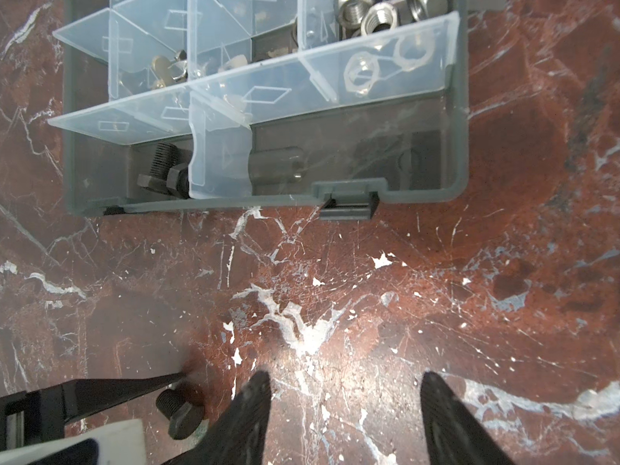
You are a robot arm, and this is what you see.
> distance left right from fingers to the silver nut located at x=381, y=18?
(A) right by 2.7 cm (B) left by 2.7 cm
(A) right by 2.7 cm
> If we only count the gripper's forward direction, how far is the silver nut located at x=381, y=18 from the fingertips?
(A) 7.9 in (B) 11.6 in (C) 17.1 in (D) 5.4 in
(D) 5.4 in
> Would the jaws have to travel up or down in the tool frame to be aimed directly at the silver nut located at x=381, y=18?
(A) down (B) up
(B) up
